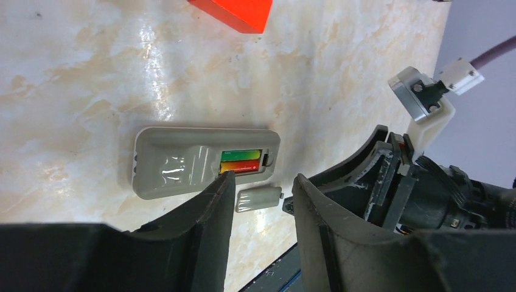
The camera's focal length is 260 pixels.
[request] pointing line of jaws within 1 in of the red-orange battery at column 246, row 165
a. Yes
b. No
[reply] b. No
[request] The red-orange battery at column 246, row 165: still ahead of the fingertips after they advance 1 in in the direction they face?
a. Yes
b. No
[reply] a. Yes
